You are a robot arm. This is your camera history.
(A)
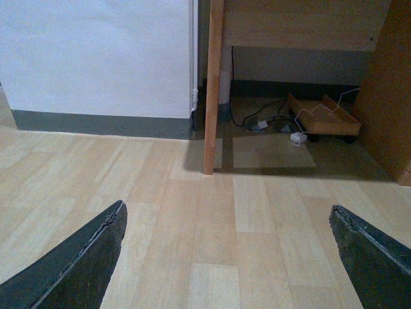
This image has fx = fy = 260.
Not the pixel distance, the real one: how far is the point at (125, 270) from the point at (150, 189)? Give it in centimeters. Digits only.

31.7

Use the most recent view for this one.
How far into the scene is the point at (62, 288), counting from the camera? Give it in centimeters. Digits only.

6.3

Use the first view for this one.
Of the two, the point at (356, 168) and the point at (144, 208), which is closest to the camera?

point at (144, 208)

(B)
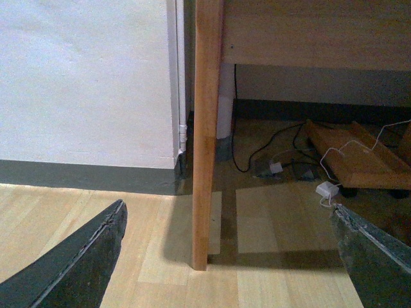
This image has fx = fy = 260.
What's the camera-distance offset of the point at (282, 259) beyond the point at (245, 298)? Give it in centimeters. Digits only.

9.9

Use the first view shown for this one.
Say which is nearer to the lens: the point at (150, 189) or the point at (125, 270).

point at (125, 270)

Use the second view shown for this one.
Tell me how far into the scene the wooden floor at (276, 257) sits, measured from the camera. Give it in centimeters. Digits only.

71.7

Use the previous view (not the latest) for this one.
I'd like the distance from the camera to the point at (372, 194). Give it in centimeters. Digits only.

93.1

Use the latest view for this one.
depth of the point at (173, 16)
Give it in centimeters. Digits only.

64.9

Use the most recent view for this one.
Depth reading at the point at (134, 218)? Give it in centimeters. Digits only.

85.7

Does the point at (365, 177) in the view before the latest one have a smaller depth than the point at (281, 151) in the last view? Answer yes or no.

yes

